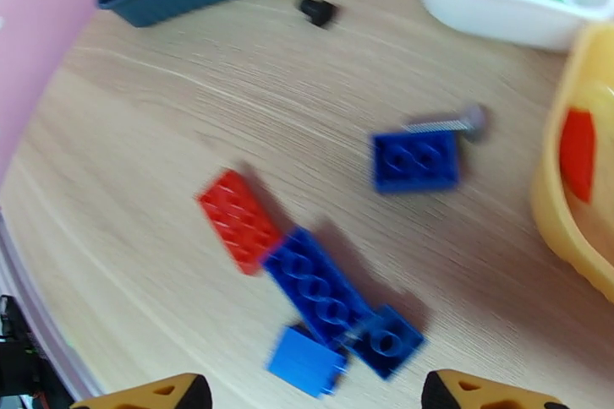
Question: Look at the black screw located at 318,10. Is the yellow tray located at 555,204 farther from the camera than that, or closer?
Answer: closer

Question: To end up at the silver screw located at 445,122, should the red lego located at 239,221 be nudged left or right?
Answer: right

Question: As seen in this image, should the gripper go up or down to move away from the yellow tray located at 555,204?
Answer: down

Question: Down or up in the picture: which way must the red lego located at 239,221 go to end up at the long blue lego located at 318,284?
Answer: down

